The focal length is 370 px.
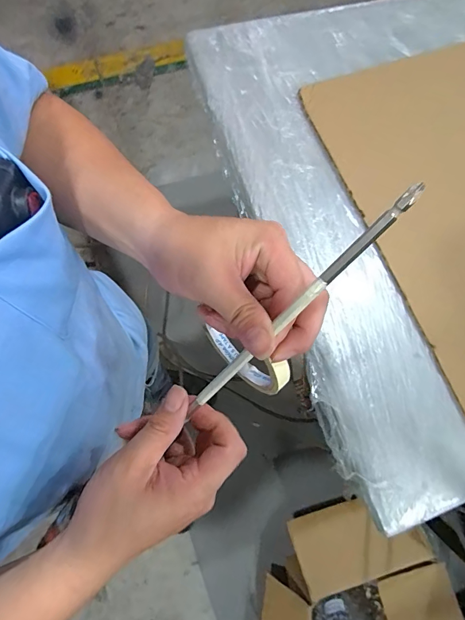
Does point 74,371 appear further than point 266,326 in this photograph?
Yes

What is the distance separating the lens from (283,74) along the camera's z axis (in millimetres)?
753

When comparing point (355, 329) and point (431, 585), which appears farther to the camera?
point (431, 585)

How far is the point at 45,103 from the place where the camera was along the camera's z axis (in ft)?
1.067

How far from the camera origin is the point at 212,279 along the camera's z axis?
0.228m

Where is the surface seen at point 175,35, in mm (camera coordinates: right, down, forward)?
(-252, -1221, 1659)

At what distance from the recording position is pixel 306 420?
1276 mm

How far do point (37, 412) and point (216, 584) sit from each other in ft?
3.969

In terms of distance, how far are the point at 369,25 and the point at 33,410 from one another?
40.10 inches

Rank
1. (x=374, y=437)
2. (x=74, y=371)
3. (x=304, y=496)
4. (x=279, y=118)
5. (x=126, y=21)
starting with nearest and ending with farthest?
(x=74, y=371), (x=374, y=437), (x=279, y=118), (x=304, y=496), (x=126, y=21)

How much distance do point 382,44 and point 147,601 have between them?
1610mm

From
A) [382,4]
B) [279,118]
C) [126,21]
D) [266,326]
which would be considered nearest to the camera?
[266,326]

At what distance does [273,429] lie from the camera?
1.311 metres

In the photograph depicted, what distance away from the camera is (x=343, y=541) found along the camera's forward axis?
104.0 centimetres

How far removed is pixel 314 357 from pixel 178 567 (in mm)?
985

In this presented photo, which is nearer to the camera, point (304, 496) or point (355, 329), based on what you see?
point (355, 329)

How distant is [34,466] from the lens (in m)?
0.270

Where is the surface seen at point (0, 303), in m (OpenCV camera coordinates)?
(-0.141, -0.004, 0.227)

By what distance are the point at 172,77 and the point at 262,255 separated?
1.773 m

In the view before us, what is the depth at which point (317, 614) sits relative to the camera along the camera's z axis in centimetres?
108.4

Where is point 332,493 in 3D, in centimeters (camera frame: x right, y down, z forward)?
(32.2, 59.2, 120.3)

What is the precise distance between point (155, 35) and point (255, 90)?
4.314ft

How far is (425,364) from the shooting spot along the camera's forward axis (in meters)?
0.636
